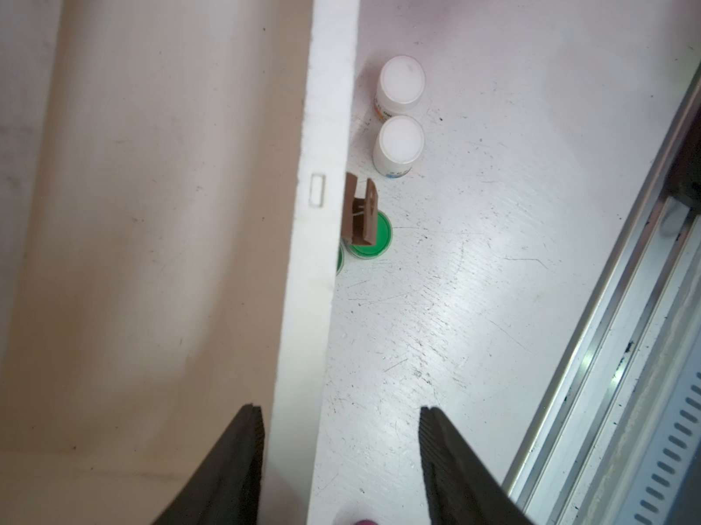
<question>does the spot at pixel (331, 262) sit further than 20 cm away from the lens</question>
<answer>nope</answer>
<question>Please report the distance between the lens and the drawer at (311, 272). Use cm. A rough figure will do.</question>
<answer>around 7 cm</answer>
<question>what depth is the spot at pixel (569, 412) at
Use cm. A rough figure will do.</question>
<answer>around 24 cm</answer>
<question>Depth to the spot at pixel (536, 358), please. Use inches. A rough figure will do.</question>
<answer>around 10 in</answer>
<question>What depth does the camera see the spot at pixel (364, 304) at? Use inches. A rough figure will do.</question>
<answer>around 9 in</answer>
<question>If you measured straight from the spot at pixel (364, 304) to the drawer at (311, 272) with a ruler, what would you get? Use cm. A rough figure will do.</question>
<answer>around 17 cm</answer>
